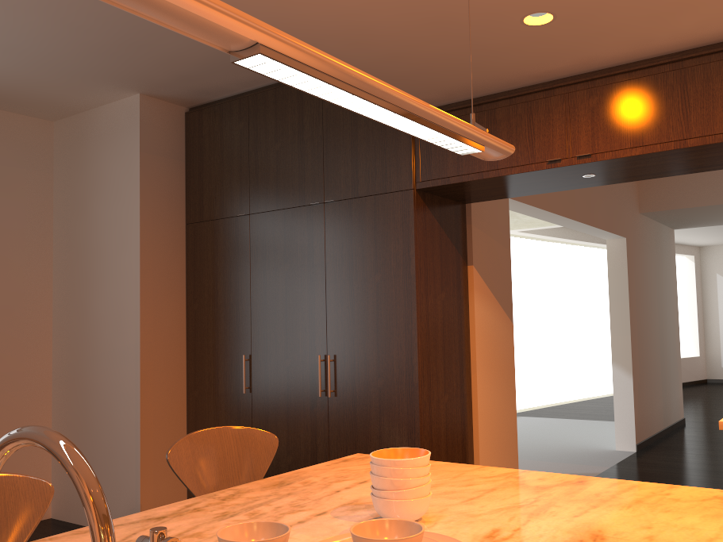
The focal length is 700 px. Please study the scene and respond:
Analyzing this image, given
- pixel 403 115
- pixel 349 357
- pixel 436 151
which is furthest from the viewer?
pixel 349 357

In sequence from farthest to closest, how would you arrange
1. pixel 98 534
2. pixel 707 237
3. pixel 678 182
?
pixel 707 237 > pixel 678 182 > pixel 98 534

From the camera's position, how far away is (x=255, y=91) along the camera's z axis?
4.83m

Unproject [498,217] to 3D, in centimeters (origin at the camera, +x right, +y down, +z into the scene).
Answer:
(95, -37, 484)

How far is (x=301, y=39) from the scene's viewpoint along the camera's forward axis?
3.04 meters

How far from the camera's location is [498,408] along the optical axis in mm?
4640

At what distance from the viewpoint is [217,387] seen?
4843 mm

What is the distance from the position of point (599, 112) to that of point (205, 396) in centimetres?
315

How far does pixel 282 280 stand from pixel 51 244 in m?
2.06

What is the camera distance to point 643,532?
4.70ft

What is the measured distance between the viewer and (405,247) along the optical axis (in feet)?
13.2

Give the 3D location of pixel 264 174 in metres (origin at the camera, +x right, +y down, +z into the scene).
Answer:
(-0.64, -0.64, 4.69)

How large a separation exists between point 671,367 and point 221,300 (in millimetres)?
6397

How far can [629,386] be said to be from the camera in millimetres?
7354

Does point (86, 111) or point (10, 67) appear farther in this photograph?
point (86, 111)

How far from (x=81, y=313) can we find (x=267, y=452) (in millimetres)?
3338

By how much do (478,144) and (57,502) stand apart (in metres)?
4.64

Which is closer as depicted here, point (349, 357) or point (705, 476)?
point (349, 357)

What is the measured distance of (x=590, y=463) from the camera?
6.76 meters

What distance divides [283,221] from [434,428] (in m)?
1.63

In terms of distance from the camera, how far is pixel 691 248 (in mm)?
15295

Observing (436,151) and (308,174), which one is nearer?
(436,151)

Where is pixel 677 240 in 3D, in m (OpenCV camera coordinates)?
(6.39, -0.63, 14.14)
